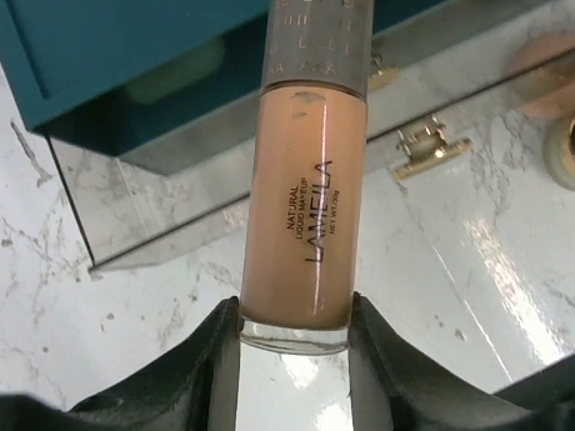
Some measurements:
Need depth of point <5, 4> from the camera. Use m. About 0.234 m.
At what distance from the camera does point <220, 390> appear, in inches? About 3.8 in.
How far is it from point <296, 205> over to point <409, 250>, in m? About 0.238 m.
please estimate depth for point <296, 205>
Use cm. About 13.0 cm.
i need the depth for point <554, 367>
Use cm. About 32.9 cm.
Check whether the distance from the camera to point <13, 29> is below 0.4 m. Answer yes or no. Yes.
